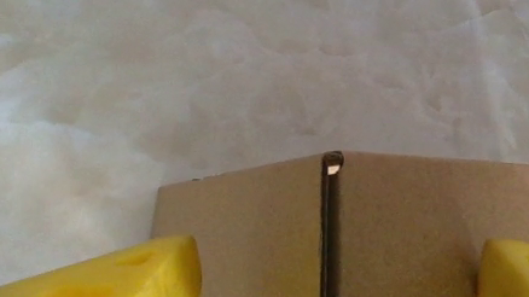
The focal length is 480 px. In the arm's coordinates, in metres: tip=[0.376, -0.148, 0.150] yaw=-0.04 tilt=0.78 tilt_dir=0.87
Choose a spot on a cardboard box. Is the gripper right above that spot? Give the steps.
Cardboard box: pixel (338, 258)
Spot straight below the gripper: (339, 261)
Offset right in the image ~ -0.006 m
Offset up in the image ~ 0.003 m
Image right, in the arm's axes = (cos(yaw), sin(yaw)) = (cos(-0.04), sin(-0.04)) = (0.999, -0.040)
Image up, in the arm's axes = (-sin(yaw), cos(yaw)) = (0.040, 0.999)
Move = offset right * image right + offset up * image up = -0.006 * (0.999, -0.040) + 0.003 * (0.040, 0.999) = (-0.006, 0.003) m
Target = tip + move = (0.376, -0.148) + (-0.006, 0.003) = (0.370, -0.145) m
Distance to move = sqrt((-0.006)**2 + 0.003**2) = 0.007 m
Lined up (within 0.02 m)? 0.007 < 0.02, so yes
